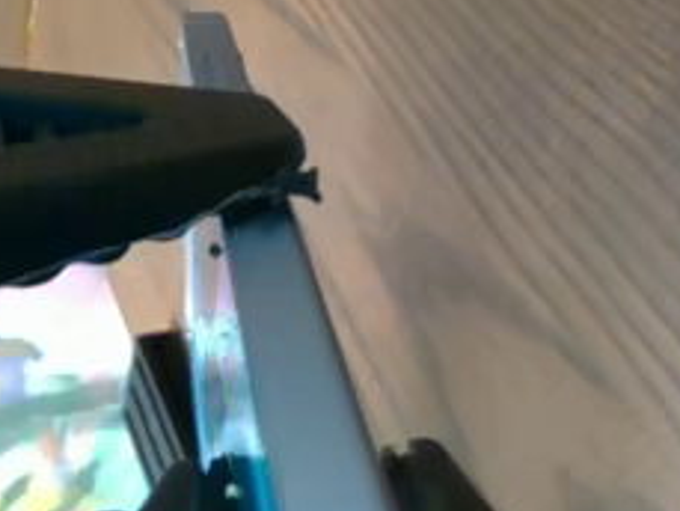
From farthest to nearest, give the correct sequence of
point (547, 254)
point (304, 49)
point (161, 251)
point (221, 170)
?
point (161, 251)
point (304, 49)
point (547, 254)
point (221, 170)

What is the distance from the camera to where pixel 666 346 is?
0.212m

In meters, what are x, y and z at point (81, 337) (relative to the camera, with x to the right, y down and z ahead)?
(-0.269, 0.084, 0.997)

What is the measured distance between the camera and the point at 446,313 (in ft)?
0.925

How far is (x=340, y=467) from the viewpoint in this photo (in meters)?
0.075

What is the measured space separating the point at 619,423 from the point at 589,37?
0.290 ft

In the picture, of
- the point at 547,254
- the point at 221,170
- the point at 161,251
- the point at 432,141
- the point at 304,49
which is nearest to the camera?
the point at 221,170

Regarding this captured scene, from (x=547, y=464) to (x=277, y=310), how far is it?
0.178 meters

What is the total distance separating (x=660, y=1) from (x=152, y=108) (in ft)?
0.459

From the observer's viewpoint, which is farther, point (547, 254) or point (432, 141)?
point (432, 141)

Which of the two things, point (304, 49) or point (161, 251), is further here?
point (161, 251)

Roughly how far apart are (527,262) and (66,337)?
813 mm

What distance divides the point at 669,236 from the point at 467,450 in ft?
0.328

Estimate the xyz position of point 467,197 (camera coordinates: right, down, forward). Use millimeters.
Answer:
(35, -16, 267)

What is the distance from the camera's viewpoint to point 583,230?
22.9 cm

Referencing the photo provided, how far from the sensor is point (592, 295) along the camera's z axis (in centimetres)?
23.0

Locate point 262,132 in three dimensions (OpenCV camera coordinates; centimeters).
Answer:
(-0.8, -1.3, 9.8)

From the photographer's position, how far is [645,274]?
215 mm

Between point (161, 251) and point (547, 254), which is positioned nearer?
point (547, 254)

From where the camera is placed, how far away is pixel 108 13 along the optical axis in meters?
0.545

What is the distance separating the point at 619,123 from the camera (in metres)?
0.216

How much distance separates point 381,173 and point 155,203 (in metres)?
0.218

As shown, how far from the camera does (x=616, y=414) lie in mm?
228
